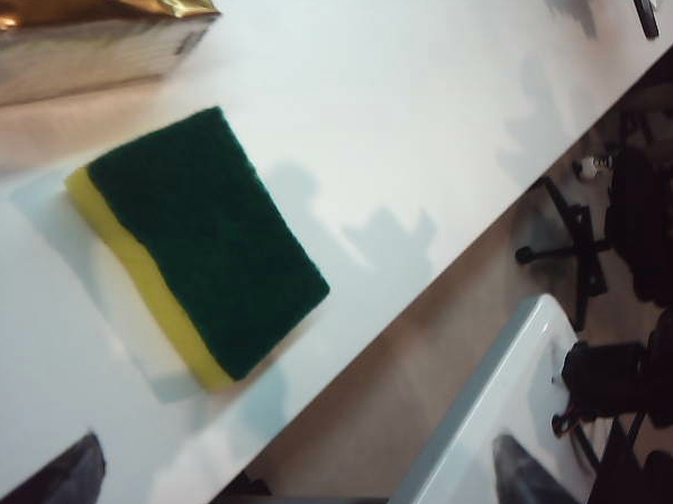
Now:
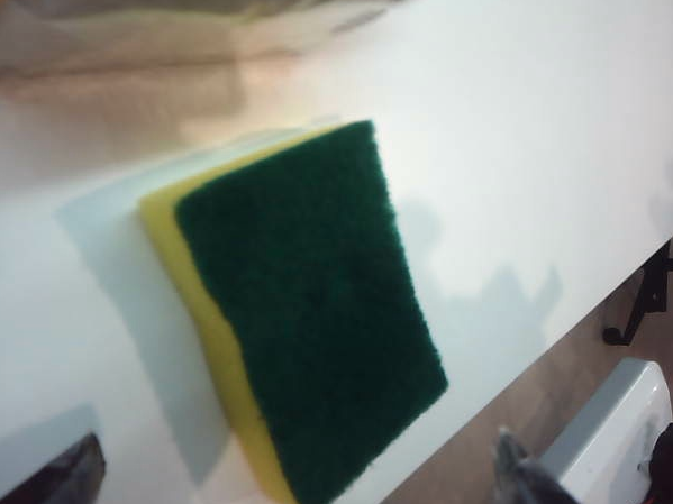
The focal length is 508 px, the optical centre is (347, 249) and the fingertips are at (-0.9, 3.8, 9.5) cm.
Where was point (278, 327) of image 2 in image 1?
[182, 248]
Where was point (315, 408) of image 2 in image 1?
[223, 303]
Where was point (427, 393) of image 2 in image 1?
[313, 294]
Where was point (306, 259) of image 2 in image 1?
[192, 202]
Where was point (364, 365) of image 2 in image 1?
[256, 275]
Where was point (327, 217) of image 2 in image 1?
[201, 172]
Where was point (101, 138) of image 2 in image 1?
[31, 148]
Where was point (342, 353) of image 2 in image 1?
[236, 266]
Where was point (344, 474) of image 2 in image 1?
[257, 350]
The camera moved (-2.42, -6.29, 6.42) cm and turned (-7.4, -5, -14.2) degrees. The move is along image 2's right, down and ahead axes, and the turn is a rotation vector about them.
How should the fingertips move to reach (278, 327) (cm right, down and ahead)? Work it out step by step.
In image 1: (182, 248)
Lens distortion: small
With the camera's turn undone = (182, 248) rotated by (7.4, 5, 14.2) degrees = (241, 149)
Shift in y = 149 - 327 = -178 px
Pixels from centre = 149 - 249 = -100 px
Depth = (focal length * move down - pixels from centre * move ahead) / shift = (508 * (-6.29) - (-100) * 6.42) / (-178) = (-3195.32 - (-642)) / (-178) = -2553.32 / (-178) = 14.3 cm
Right of the camera = (x - centre x) * depth / focal length = (278 - 347) * 14.3 / 508 = -1.9 cm
Down from the camera = (y - centre y) * depth / focal length = (327 - 249) * 14.3 / 508 = 2.2 cm
From the fingertips = (right, down, depth) - fingertips = (-1.9, 2.2, 14.3) - (-0.9, 3.8, 9.5) = (-1.0, -1.6, 4.8) cm
Would the fingertips close on that exact spot? no
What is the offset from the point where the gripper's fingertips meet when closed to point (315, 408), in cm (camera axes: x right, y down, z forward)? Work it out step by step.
In image 1: (223, 303)
Lens distortion: small
With the camera's turn undone = (223, 303) rotated by (7.4, 5, 14.2) degrees = (268, 211)
Shift in y = 211 - 408 = -197 px
Pixels from centre = 211 - 249 = -38 px
Depth = (focal length * move down - pixels from centre * move ahead) / shift = (508 * (-6.29) - (-38) * 6.42) / (-197) = (-3195.32 - (-243.96)) / (-197) = -2951.36 / (-197) = 15.0 cm
Right of the camera = (x - centre x) * depth / focal length = (315 - 347) * 15.0 / 508 = -0.9 cm
Down from the camera = (y - centre y) * depth / focal length = (408 - 249) * 15.0 / 508 = 4.7 cm
From the fingertips = (right, down, depth) - fingertips = (-0.9, 4.7, 15.0) - (-0.9, 3.8, 9.5) = (0.0, 0.9, 5.5) cm
Would the fingertips close on that exact spot? no
